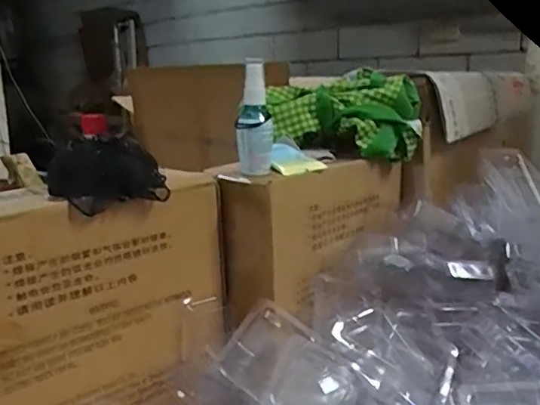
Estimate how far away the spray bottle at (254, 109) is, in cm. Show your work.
Opposite edges: (253, 57), (253, 175)
True span ≈ 12.5 cm
Apparent span = 175 - 57 = 118 px
Focal length ≈ 560 px
Distance from the camera = focal length × true span / apparent span = 560 × 12.5 / 118 = 59.3 cm
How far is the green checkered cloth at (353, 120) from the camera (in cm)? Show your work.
Opposite edges: (266, 103), (420, 120)
True span ≈ 20.1 cm
Apparent span = √((420 - 266)² + (120 - 103)²) = 155 px
Distance from the camera = focal length × true span / apparent span = 560 × 20.1 / 155 = 72.6 cm
